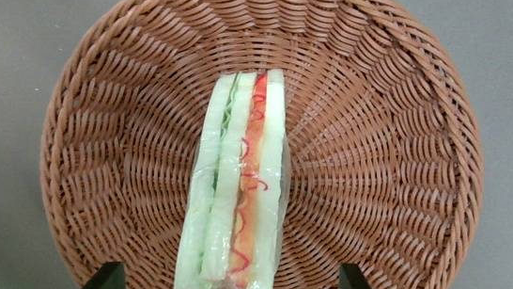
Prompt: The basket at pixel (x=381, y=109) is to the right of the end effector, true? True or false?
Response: true

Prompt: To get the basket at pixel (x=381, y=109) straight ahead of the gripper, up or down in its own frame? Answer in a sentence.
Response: Shift up.

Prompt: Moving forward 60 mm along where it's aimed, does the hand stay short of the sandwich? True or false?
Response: false

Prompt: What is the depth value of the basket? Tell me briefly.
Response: About 268 mm from the camera.

